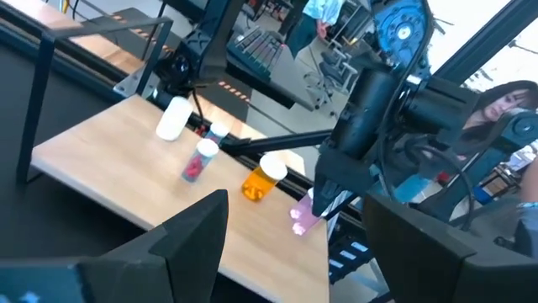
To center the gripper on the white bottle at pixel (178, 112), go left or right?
Left.

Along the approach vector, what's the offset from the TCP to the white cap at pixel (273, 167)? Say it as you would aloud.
Twenty-eight centimetres.

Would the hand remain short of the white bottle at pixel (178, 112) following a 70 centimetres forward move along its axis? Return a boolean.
False

